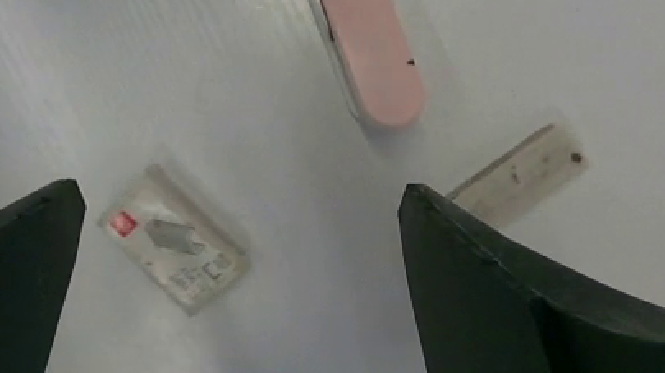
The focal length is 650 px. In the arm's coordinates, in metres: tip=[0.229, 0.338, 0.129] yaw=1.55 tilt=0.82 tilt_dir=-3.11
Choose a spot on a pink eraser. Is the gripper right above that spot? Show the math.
Pink eraser: at (366, 32)
Going straight down, the gripper lands at: (265, 145)
Error right in the picture ≈ 0.036 m
Error up in the picture ≈ 0.044 m
Picture right, in the arm's axes = (cos(yaw), sin(yaw)) = (cos(1.55), sin(1.55)) = (0.021, 1.000)
Picture up, in the arm's axes = (-sin(yaw), cos(yaw)) = (-1.000, 0.021)
Move = error right × picture right + error up × picture up = 0.036 × (0.021, 1.000) + 0.044 × (-1.000, 0.021) = (-0.043, 0.037) m
New position = tip + move = (0.229, 0.338) + (-0.043, 0.037) = (0.186, 0.375) m
Length of the move = √((-0.043)² + 0.037²) = 0.057 m
Lined up (within 0.02 m)? 0.057 ≥ 0.02, so no
